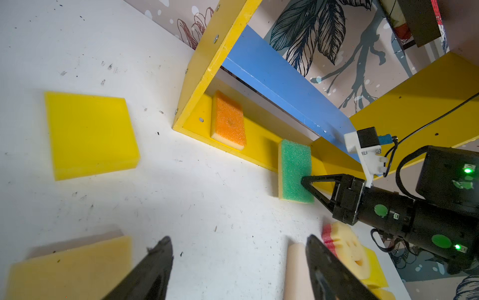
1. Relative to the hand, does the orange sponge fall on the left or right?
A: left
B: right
A
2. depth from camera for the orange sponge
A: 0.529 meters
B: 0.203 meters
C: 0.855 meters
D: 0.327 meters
D
